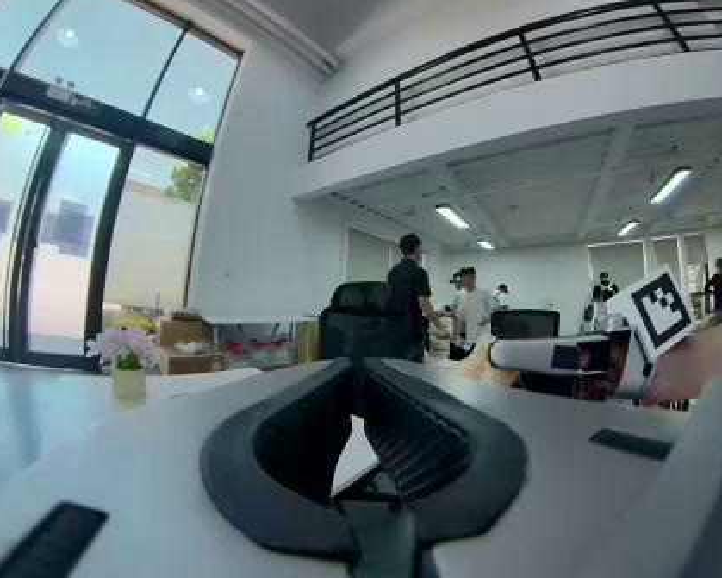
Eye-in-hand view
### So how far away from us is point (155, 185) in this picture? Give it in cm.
221.5

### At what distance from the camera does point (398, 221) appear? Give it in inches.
203.8

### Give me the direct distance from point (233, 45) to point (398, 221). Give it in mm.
4296

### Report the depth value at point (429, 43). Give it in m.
2.288

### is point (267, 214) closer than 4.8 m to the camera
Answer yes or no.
Yes

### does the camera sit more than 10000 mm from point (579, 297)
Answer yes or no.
No

